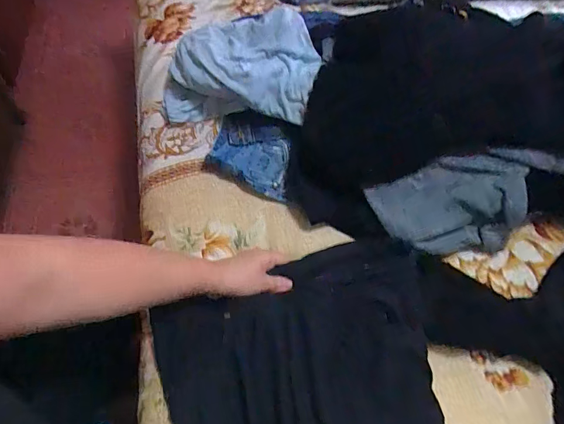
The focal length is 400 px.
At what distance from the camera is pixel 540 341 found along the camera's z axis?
520 millimetres

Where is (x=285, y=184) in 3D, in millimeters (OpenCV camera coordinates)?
(3, -41, 589)

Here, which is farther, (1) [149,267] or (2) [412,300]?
(2) [412,300]

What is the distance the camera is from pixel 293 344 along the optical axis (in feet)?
1.737

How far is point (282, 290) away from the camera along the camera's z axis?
53.7cm

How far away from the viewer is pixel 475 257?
588 mm

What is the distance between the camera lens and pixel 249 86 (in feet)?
1.932

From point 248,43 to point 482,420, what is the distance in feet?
1.898

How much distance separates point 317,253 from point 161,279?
0.726ft

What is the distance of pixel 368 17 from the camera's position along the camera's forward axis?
0.591 meters

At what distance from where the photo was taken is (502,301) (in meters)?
0.544

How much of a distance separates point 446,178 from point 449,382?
0.820 ft

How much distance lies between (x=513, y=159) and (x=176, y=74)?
0.506 metres

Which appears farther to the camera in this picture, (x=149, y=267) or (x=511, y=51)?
(x=511, y=51)

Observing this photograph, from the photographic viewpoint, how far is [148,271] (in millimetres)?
420

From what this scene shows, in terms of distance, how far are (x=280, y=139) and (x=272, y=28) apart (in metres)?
0.170

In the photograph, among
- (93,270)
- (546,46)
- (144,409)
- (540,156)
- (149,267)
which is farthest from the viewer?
(546,46)

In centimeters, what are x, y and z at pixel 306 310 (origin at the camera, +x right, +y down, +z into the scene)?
(2.9, 12.5, 53.0)

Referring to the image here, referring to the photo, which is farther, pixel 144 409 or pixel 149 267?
pixel 144 409

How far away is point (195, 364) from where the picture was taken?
0.522 metres

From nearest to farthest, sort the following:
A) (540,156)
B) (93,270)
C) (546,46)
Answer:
1. (93,270)
2. (540,156)
3. (546,46)

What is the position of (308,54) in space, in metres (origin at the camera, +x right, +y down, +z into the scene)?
(0.038, -0.238, 0.600)

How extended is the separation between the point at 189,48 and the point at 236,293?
39.0cm
